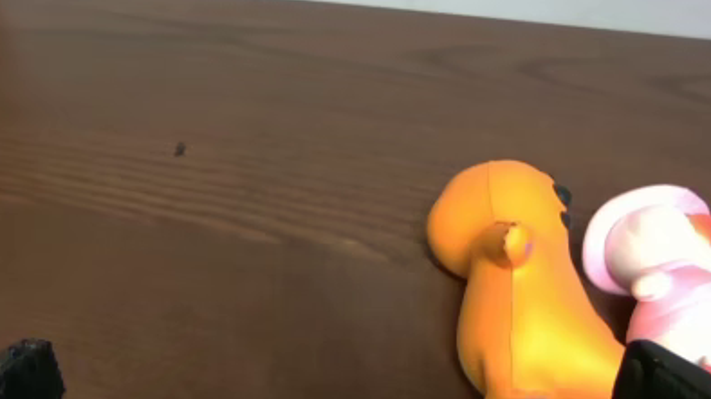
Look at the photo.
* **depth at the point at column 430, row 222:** 31.4 centimeters.
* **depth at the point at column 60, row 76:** 46.9 centimeters.
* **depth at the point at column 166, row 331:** 28.7 centimeters.
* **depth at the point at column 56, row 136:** 40.7 centimeters.
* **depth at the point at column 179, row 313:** 29.5 centimeters.
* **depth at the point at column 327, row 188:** 37.6 centimeters.
